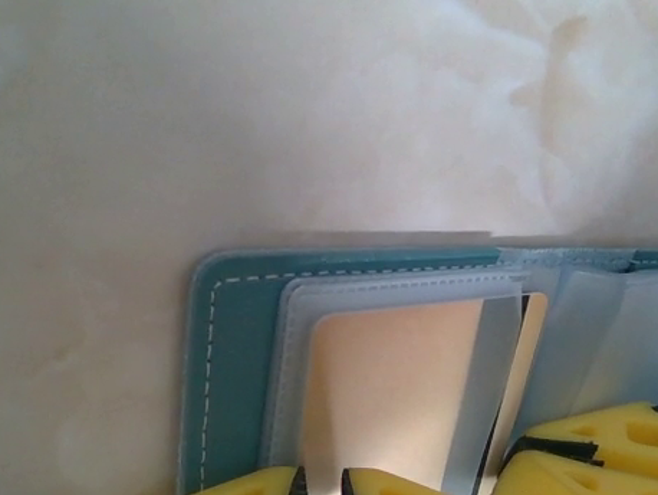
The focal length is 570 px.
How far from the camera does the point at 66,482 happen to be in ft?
0.258

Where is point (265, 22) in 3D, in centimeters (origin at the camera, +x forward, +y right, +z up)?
(7.3, -0.8, 2.8)

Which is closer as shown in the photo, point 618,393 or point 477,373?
point 477,373

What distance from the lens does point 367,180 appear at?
0.290 feet

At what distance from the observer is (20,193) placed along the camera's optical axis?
0.212 ft

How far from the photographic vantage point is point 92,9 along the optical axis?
0.063m

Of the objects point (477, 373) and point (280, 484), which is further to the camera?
point (477, 373)

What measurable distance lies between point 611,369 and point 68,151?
0.125 metres

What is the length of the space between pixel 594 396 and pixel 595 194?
1.92 inches

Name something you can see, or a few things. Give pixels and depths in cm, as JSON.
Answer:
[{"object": "orange-gold credit card", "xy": [384, 397], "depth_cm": 9.9}, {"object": "grey strip", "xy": [487, 382], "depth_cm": 11.2}]

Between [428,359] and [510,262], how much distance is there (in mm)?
24

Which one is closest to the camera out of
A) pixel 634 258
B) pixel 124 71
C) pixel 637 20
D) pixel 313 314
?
pixel 124 71

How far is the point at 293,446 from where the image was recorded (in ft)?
0.301

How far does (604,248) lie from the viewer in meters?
0.126

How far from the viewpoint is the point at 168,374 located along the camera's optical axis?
0.268ft

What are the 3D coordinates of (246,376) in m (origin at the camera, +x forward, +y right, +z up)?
(0.085, -0.013, -0.020)

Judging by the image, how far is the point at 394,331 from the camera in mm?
96
